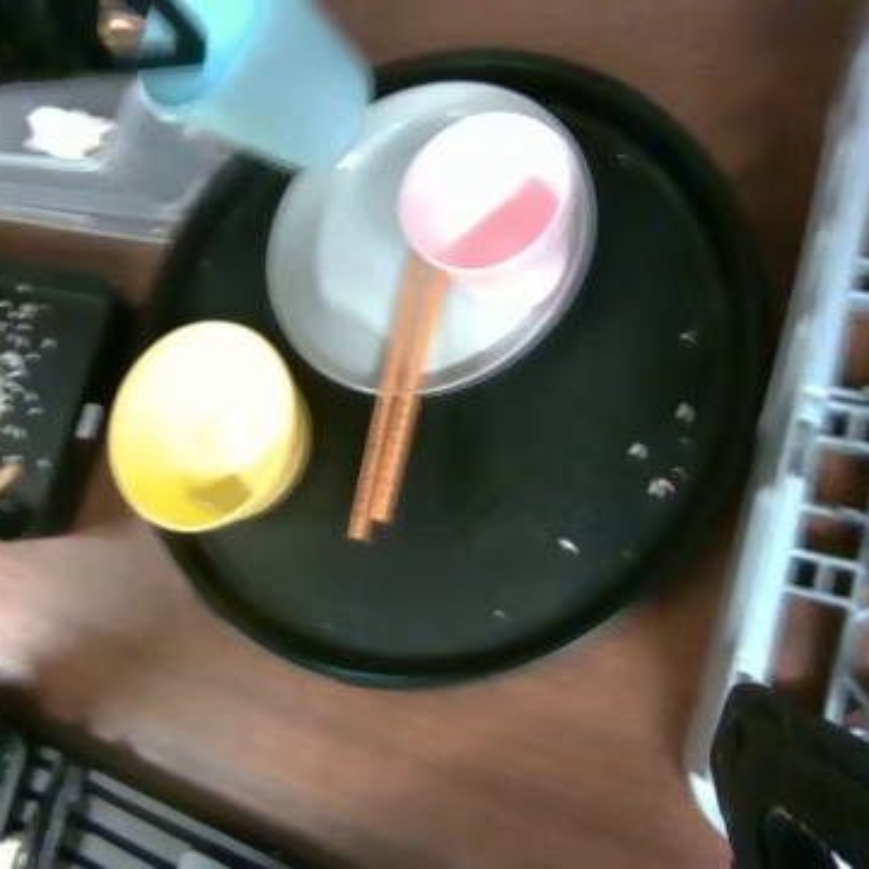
Relative to the gripper, where exactly is the pink cup at pixel (493, 177): left/right, above/below, ahead/behind?
Right: 8.2 centimeters, then up: 2.6 centimeters, then forward: 33.3 centimeters.
Relative to the gripper, where exactly is the light blue cup at pixel (273, 95): left/right, above/below, ahead/behind?
Left: 2.3 centimeters, then up: 6.4 centimeters, then forward: 28.7 centimeters.
